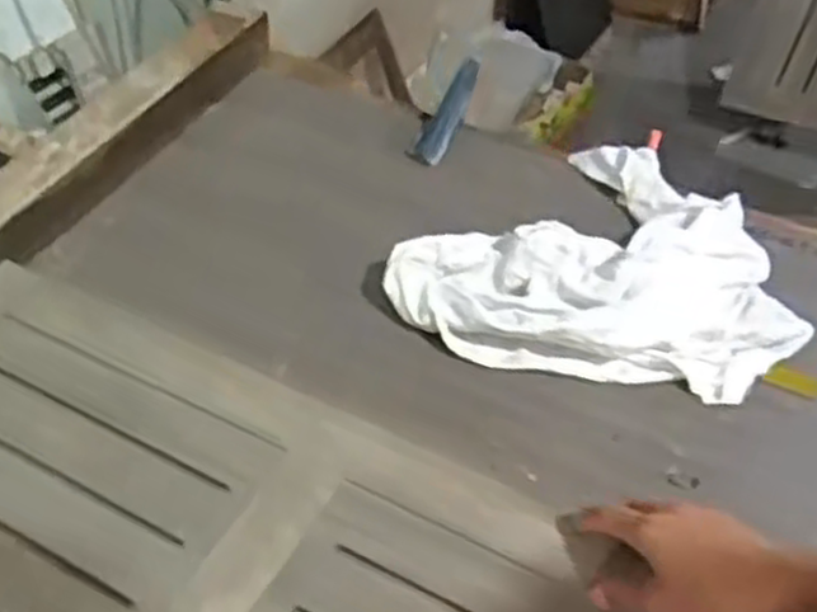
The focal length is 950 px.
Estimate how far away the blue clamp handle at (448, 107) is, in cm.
103.7
